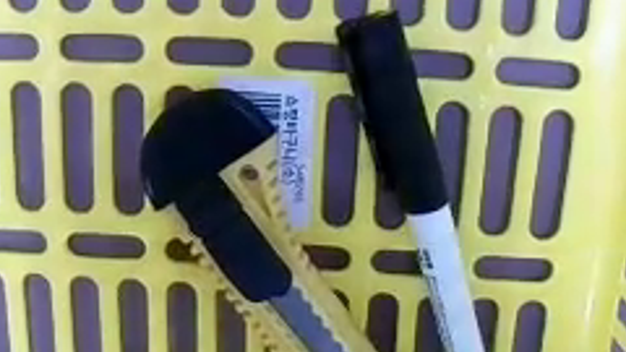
The object referred to as the black cap @ x=371, y=40 is roughly 50 millimetres long.
In reality, the black cap @ x=371, y=40 is 15 millimetres wide.
